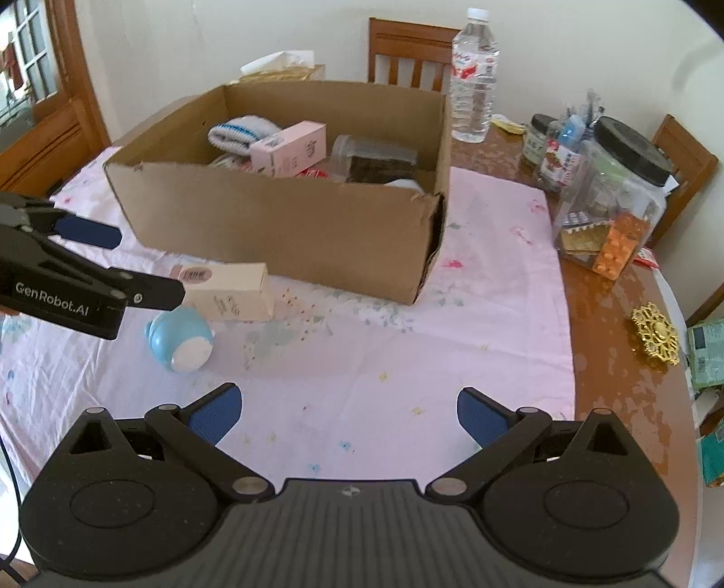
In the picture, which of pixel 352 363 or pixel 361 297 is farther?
pixel 361 297

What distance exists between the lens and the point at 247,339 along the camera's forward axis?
244 millimetres

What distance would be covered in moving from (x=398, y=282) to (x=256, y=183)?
0.399ft

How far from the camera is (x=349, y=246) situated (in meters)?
0.23

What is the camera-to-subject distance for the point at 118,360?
22.8 cm

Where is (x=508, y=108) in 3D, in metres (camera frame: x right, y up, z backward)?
(0.614, 0.792, -1.039)

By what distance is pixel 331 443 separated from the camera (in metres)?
0.20

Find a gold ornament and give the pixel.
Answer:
(656,333)

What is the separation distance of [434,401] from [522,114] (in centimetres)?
131.9

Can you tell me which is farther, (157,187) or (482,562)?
(157,187)

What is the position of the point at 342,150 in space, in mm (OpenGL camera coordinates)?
(-10, 170, -328)

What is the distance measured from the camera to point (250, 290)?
0.22 metres

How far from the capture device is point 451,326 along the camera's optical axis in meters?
0.25

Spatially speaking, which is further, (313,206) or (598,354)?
(598,354)

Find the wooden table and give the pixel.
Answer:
(634,407)

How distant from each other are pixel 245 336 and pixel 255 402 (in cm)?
5.5

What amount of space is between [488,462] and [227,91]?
0.47 metres

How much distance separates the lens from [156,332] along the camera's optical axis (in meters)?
0.19

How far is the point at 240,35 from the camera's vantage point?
102.5 cm
